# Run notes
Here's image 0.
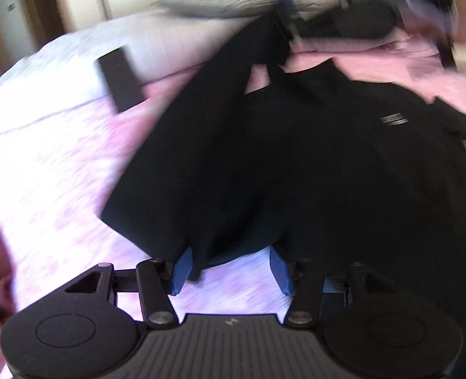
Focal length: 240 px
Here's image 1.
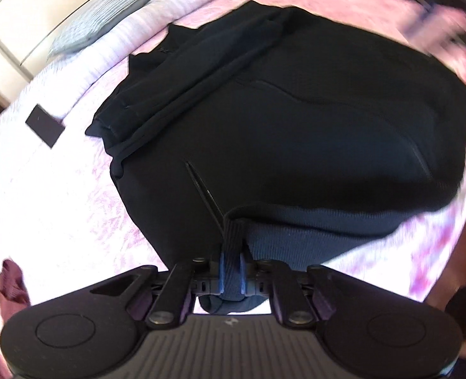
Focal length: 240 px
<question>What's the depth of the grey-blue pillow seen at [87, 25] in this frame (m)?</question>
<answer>approx. 0.516 meters</answer>
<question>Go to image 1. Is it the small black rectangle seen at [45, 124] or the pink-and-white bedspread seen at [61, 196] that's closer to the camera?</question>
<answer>the pink-and-white bedspread</answer>
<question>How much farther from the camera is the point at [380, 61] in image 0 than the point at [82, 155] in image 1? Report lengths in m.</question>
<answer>0.145 meters</answer>
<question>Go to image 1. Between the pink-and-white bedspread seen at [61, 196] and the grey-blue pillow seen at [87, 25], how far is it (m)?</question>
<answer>approx. 0.582 meters</answer>
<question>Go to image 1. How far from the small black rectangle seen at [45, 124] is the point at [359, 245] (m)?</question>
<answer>approx. 0.729 meters</answer>
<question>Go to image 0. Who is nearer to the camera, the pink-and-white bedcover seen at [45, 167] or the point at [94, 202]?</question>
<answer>the point at [94, 202]</answer>
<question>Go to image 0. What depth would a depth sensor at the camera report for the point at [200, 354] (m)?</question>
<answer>approx. 0.047 meters</answer>
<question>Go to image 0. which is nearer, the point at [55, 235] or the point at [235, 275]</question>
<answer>the point at [235, 275]</answer>
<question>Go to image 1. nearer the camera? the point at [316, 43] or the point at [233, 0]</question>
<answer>the point at [316, 43]</answer>
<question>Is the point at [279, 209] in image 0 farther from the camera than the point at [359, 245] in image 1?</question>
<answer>yep</answer>
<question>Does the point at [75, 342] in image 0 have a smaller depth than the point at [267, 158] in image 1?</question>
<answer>yep</answer>
